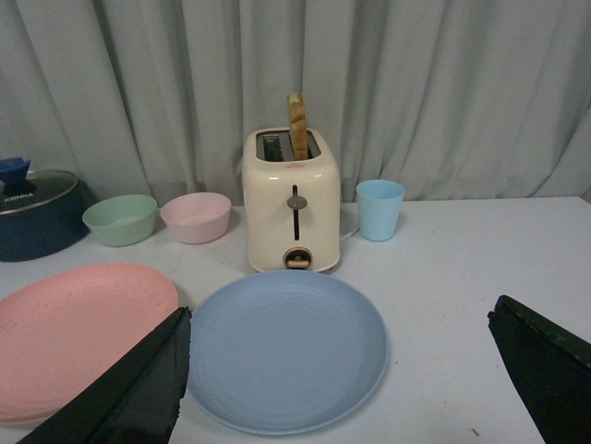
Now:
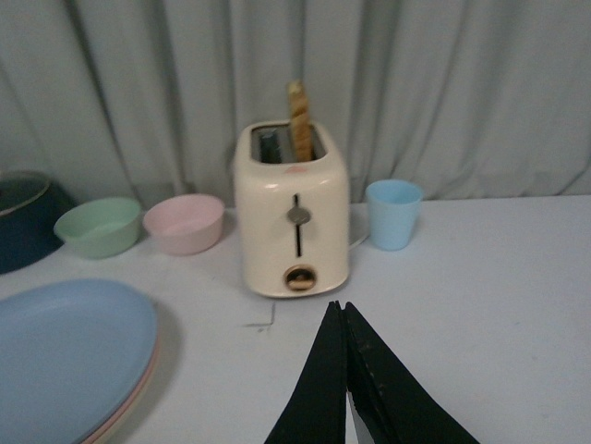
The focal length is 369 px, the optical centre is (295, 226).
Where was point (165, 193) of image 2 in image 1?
[178, 192]
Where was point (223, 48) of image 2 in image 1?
[234, 65]
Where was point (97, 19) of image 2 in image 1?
[127, 40]
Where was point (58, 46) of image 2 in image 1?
[93, 62]
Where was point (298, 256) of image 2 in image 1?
[296, 239]
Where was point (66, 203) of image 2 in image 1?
[90, 199]
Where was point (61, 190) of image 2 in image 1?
[86, 187]
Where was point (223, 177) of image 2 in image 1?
[230, 177]
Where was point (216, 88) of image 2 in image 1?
[226, 98]
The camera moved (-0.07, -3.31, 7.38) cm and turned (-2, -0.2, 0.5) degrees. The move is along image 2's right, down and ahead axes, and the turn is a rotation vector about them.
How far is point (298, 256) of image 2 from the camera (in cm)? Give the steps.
Same point in image 1: (296, 239)
Lens distortion: small
Without the rotation = (296, 239) rotated by (2, 0.2, -0.5) degrees = (297, 226)
Disparity in y = 226 − 256 = -30 px
Pixels from centre = 226 − 226 = 0 px
Depth = (focal length × move down − pixels from centre × move ahead) / disparity = (369 × (-3.31) − 0 × 7.38) / (-30) = (-1221.39 − 0) / (-30) = -1221.39 / (-30) = 40.7 cm
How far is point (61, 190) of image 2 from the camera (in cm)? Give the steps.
Same point in image 1: (86, 187)
Lens distortion: small
Without the rotation = (86, 187) rotated by (2, 0.2, -0.5) degrees = (86, 176)
Disparity in x = 86 − 61 = 25 px
Pixels from centre = 86 − 295 = -209 px
Depth = (focal length × move right − pixels from centre × move ahead) / disparity = (369 × (-0.07) − (-209) × 7.38) / 25 = (-25.83 − (-1542.42)) / 25 = 1516.59 / 25 = 60.7 cm
